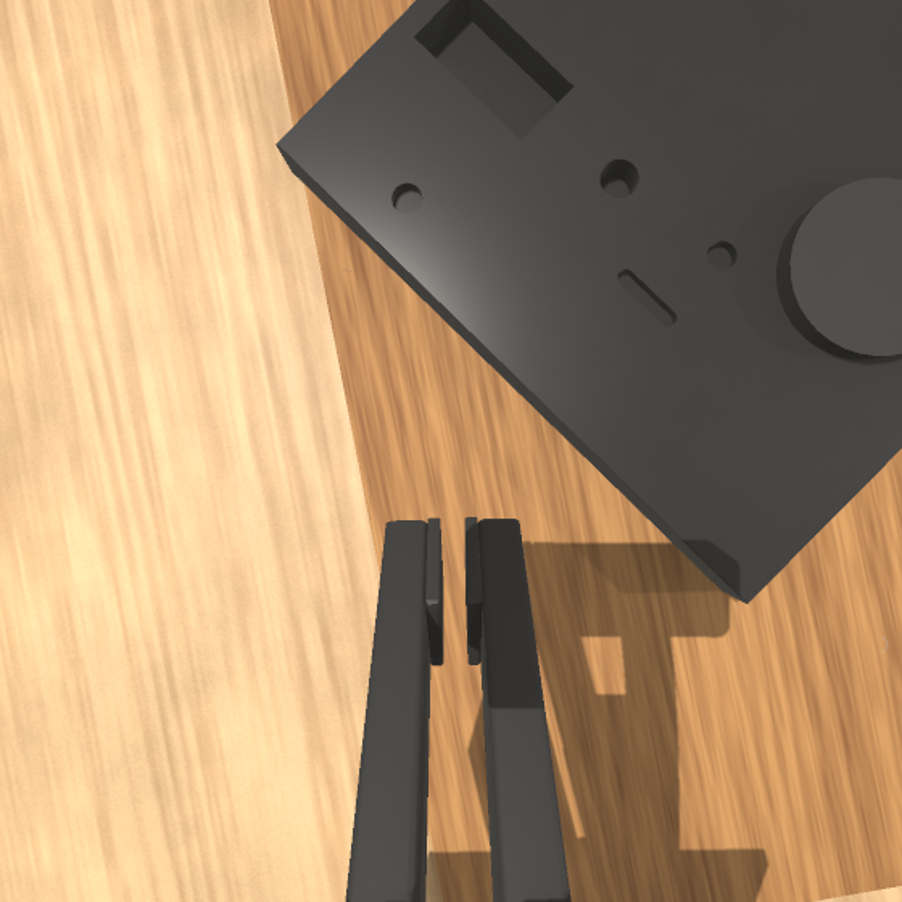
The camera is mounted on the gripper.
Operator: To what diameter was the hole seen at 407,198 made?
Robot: 0.9 centimeters
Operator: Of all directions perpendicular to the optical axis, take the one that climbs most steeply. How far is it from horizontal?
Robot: 1 degree
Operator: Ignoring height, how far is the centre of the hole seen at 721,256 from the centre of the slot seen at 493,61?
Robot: 9.0 centimeters
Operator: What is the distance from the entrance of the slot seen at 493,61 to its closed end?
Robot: 1.2 centimeters
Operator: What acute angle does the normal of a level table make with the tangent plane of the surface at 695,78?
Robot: 90 degrees
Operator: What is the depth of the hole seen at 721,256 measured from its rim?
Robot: 0.4 centimeters
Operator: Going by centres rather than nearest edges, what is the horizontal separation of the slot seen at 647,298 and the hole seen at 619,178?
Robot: 3.7 centimeters
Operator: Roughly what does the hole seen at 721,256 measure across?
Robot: 0.9 centimeters
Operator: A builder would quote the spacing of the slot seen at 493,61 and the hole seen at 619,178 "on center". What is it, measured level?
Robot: 5.2 centimeters
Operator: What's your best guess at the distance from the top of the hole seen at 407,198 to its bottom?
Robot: 0.4 centimeters
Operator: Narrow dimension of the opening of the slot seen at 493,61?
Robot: 2.3 centimeters
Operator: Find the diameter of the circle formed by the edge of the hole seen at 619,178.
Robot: 1.2 centimeters
